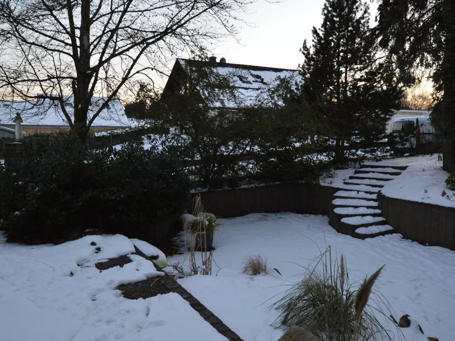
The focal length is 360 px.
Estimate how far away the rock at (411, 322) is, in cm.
304.3
